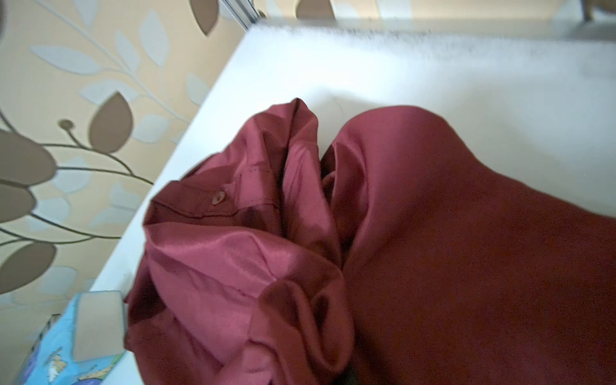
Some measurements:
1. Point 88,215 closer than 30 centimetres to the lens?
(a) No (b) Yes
a
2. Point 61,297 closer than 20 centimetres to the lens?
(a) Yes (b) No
b
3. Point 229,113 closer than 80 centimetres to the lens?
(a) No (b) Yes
b
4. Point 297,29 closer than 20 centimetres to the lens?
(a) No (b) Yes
a
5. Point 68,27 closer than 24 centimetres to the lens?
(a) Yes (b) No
b
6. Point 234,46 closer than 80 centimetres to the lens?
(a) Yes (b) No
a
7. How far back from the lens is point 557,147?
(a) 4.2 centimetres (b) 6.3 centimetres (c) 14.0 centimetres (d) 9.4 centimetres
c
